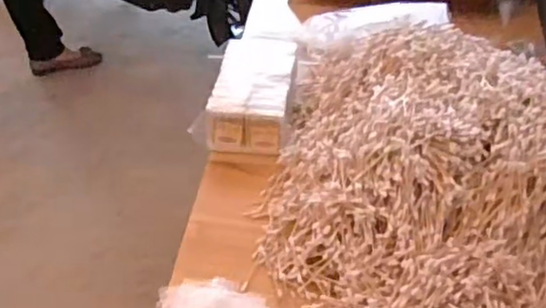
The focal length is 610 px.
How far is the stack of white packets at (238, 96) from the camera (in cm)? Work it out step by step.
Endpoints: (256, 36), (232, 156)
Physical size ~ 18.4 cm
Size in pixels = sqrt((256 - 232)**2 + (156 - 36)**2) = 122 px
Depth = focal length * physical size / size in pixels = 610 * 18.4 / 122 = 92.0 cm
